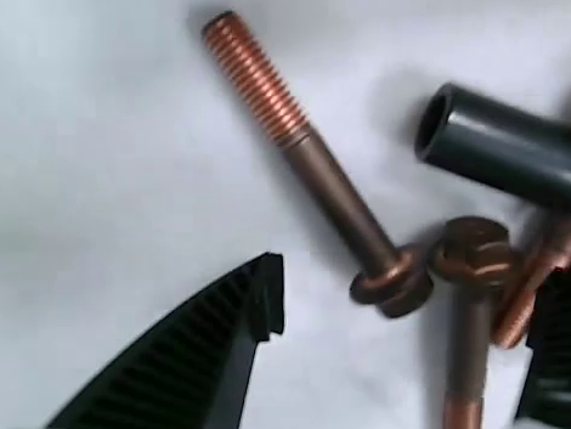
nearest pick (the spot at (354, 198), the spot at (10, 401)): The spot at (354, 198)
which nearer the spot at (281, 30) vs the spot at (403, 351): The spot at (281, 30)
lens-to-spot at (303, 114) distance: 11.7cm
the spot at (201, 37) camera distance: 12.1cm
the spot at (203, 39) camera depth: 12.1cm
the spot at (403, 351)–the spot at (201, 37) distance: 9.3cm
